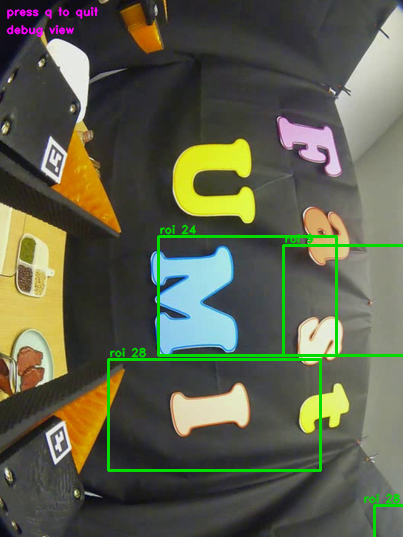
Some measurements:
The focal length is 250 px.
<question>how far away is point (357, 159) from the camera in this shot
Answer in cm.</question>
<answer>196.2</answer>
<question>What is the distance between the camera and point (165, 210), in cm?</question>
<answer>81.3</answer>
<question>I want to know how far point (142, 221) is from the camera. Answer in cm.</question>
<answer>80.6</answer>
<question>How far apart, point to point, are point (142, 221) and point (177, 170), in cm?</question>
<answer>22.1</answer>
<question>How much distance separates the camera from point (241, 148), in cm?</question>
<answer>84.8</answer>
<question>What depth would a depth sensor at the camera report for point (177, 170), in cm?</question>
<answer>81.6</answer>
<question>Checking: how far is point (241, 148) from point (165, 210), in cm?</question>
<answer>39.9</answer>
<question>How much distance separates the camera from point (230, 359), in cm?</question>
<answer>78.1</answer>
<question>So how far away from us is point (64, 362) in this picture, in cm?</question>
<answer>63.8</answer>
